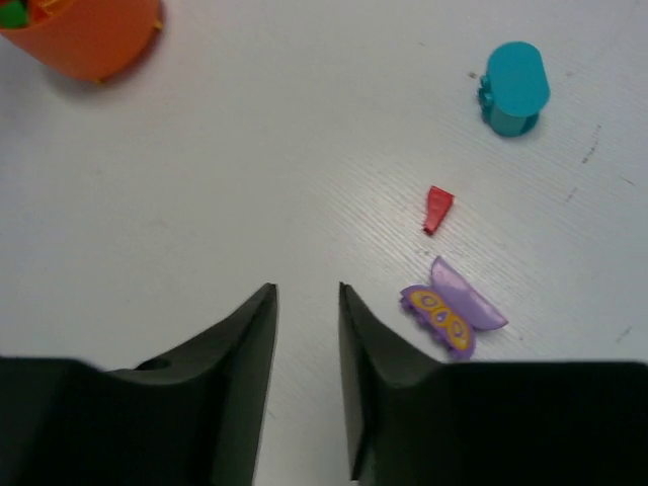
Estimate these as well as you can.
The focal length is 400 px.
The spot at [25, 255] and the spot at [595, 227]: which is further from the camera?
The spot at [25, 255].

how far between the spot at [146, 279] and the spot at [48, 184]
17.5 cm.

Depth estimate for the spot at [146, 279], please.
37.2 cm.

How far does the camera sit from the spot at [48, 184]?
42.7 cm.

Please report the distance between the lens and the spot at [135, 222].
38.8 cm.

need distance the spot at [135, 222] to the spot at [218, 379]
36.5 cm.

